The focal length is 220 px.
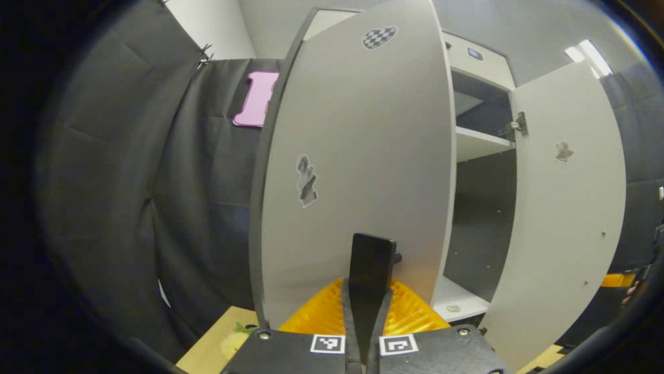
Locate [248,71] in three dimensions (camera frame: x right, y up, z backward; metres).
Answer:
(-0.409, 0.585, -0.789)

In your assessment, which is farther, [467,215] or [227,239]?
[227,239]

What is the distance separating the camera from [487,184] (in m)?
0.336

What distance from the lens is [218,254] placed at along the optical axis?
2.274 feet

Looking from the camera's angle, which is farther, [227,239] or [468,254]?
[227,239]

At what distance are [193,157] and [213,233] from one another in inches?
13.38

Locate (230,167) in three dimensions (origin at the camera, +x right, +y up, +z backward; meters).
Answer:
(-0.385, 0.078, -0.736)

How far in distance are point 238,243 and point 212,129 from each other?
1.685ft

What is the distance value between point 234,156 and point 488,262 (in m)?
0.857

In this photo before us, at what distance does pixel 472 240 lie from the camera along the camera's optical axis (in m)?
0.367

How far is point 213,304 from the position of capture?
67.5 centimetres

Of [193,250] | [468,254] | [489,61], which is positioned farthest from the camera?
[193,250]

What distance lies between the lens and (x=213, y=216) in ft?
2.312

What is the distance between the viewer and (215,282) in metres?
0.683

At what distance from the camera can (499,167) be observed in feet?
0.993

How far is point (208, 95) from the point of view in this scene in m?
0.753

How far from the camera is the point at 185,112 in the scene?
71.7 centimetres

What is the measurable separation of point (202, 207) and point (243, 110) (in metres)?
0.469

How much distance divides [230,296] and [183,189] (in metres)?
0.509

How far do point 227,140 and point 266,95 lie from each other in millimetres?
270

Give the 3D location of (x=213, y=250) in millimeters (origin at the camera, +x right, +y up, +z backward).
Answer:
(-461, -276, -692)

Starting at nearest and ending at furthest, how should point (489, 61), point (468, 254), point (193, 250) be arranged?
point (489, 61)
point (468, 254)
point (193, 250)

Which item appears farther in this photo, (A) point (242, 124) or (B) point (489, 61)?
(A) point (242, 124)
